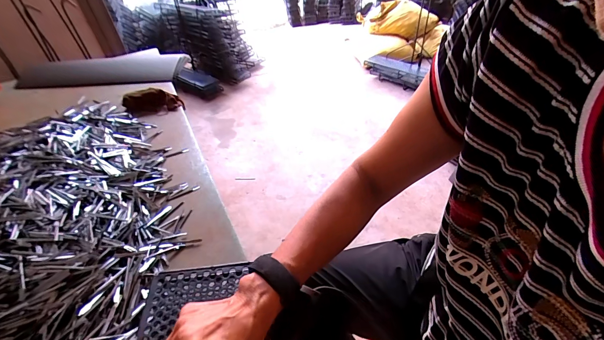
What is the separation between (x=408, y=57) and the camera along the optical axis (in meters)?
2.160

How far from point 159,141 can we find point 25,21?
1075mm

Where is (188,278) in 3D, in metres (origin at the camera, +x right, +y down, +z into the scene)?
(-0.154, 0.147, 0.397)

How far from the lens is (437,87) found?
26.8 cm

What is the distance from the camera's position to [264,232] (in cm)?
121.9

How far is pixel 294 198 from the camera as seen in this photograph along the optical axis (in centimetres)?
135.1

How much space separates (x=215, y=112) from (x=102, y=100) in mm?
926

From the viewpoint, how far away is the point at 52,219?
465mm

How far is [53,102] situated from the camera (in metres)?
0.942

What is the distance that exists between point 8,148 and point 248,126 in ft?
3.802

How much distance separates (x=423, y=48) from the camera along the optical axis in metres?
2.243

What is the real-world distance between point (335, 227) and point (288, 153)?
126.8 cm

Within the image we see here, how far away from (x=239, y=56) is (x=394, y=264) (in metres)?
1.900

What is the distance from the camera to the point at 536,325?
8.59 inches

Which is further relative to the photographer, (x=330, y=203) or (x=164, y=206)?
(x=164, y=206)

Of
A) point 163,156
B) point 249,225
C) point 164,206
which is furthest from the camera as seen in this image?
point 249,225

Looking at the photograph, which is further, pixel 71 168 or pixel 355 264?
pixel 71 168

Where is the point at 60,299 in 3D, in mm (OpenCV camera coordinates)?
(-321, 172, 390)

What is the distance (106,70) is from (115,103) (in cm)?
22.2

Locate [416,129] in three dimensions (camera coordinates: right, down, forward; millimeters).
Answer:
(118, -42, 304)

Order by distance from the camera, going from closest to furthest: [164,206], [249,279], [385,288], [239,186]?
1. [249,279]
2. [385,288]
3. [164,206]
4. [239,186]

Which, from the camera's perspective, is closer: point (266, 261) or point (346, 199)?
point (266, 261)

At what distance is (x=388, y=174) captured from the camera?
34.2 cm
